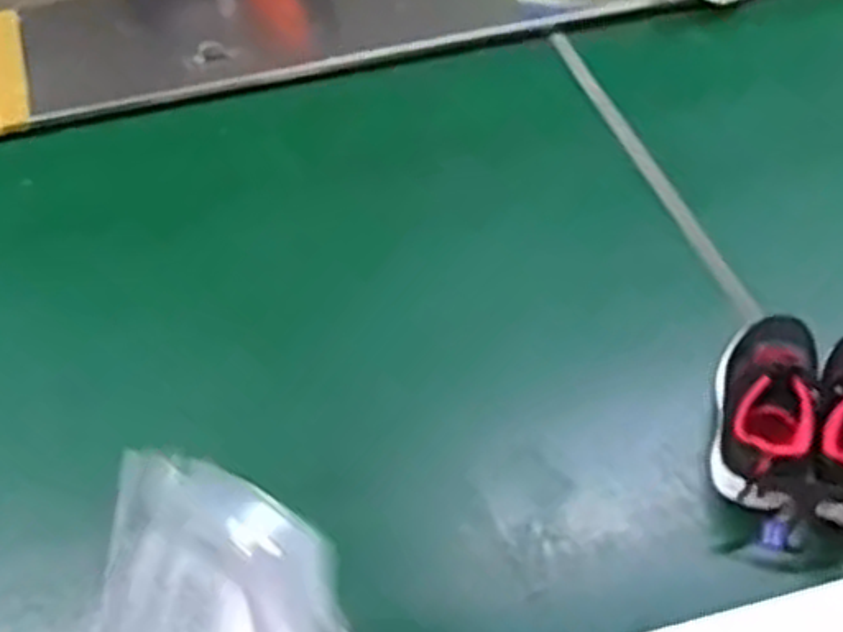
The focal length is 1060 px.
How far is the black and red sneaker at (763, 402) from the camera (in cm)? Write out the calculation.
Opposite edges: (772, 314), (760, 512)
Actual size across the view ≈ 17.4 cm
Apparent size = √((772 - 760)² + (512 - 314)²) = 198 px
Distance from the camera = focal length · actual size / apparent size = 1060 · 17.4 / 198 = 93.2 cm
